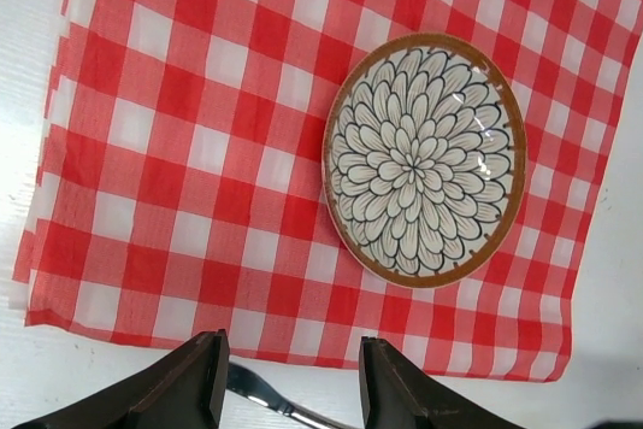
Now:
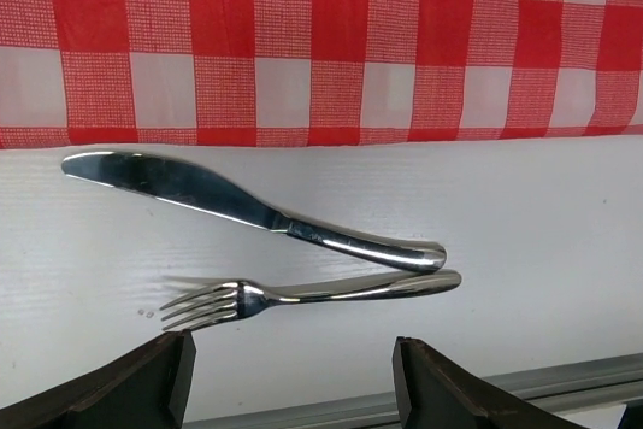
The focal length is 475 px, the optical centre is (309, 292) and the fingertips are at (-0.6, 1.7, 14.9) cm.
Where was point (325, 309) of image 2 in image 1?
out of view
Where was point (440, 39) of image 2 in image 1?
[392, 319]
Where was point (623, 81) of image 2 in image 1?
[485, 351]
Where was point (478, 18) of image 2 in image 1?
[412, 311]
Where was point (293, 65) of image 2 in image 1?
[315, 324]
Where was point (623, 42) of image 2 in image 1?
[485, 331]
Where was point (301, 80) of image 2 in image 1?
[318, 331]
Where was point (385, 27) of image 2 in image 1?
[365, 310]
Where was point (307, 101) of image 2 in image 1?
[318, 343]
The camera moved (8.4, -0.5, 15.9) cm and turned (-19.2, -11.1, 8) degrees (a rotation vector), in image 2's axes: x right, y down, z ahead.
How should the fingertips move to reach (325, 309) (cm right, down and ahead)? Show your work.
Match in image 1: out of view, so can't triangulate
Depth ≈ 30.2 cm
Right of the camera = (x − centre x) × depth / focal length = (325 − 309) × 30.2 / 475 = 1.0 cm
Down from the camera = (y − centre y) × depth / focal length = (309 − 292) × 30.2 / 475 = 1.1 cm
Offset = (right, down, depth) − fingertips = (1.0, 1.1, 30.2) − (-0.6, 1.7, 14.9) = (1.6, -0.6, 15.3) cm
Would closing now pinch that exact spot? no
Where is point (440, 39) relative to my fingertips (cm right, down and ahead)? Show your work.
Match in image 1: (392, 319)
Lens distortion: small
Without the rotation = (392, 319) rotated by (19.2, 11.1, -8) degrees = (489, 133)
Shift in y = 133 − 39 = 94 px
Pixels from centre = 133 − 292 = -159 px
Depth = (focal length × move down − pixels from centre × move ahead) / shift = (475 × (-0.5) − (-159) × 15.9) / 94 = (-237.5 − (-2528.1)) / 94 = 2290.6 / 94 = 24.4 cm
Right of the camera ≈ 6.8 cm
Down from the camera ≈ -13.2 cm
Offset = (right, down, depth) − fingertips = (6.8, -13.2, 24.4) − (-0.6, 1.7, 14.9) = (7.4, -14.9, 9.5) cm
Would closing now pinch that exact spot? no
